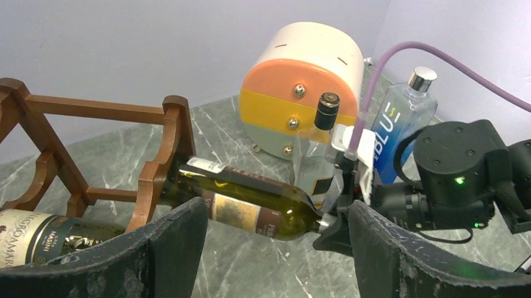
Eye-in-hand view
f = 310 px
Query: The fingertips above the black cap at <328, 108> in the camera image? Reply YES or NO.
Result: NO
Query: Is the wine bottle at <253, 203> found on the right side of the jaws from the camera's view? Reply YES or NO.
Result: NO
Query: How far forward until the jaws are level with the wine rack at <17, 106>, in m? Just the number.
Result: 0.223
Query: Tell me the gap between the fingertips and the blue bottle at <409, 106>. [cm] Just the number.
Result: 35.6
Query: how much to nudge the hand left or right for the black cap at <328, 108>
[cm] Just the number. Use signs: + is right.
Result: 5.5
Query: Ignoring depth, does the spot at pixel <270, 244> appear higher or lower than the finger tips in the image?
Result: lower
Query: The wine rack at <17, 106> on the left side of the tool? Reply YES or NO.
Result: YES
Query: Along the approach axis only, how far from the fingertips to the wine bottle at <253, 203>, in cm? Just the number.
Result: 12.5
